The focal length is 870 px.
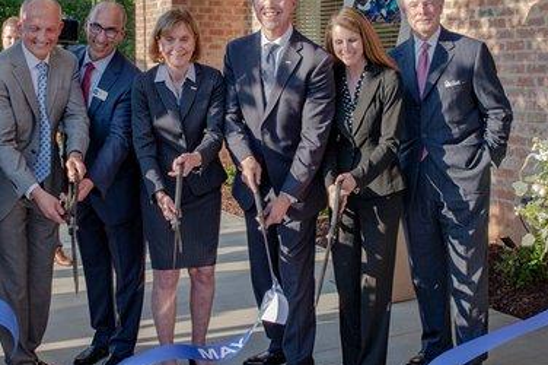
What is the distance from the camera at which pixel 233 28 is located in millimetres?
11306

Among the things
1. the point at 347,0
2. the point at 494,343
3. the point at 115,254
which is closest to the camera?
the point at 494,343

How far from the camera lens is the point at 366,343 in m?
4.47

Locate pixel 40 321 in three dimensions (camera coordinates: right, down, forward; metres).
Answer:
(-1.22, 0.73, 4.51)

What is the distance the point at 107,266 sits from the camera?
5.00m

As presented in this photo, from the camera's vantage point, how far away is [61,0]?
2881 centimetres

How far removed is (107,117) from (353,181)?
1.40 metres

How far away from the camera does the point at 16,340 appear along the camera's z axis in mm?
4292

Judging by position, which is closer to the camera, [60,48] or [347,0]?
[60,48]

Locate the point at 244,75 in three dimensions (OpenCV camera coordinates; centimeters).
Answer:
(-15, -55, 448)

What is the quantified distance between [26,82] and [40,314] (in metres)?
1.20

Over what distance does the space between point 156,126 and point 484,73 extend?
166 centimetres

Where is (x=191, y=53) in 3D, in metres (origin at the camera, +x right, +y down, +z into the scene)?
(-0.42, -0.66, 4.43)

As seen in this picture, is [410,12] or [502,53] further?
[502,53]

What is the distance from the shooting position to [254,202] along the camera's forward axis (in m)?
4.57

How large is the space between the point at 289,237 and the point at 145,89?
3.45 feet

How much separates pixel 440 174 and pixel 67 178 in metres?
1.94

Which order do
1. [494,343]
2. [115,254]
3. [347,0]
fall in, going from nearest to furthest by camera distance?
1. [494,343]
2. [115,254]
3. [347,0]

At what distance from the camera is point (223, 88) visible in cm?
455

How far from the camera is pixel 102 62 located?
15.6 ft

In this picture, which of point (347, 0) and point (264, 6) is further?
point (347, 0)

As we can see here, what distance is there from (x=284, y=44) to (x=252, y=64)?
20cm

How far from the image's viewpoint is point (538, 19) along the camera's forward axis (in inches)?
267
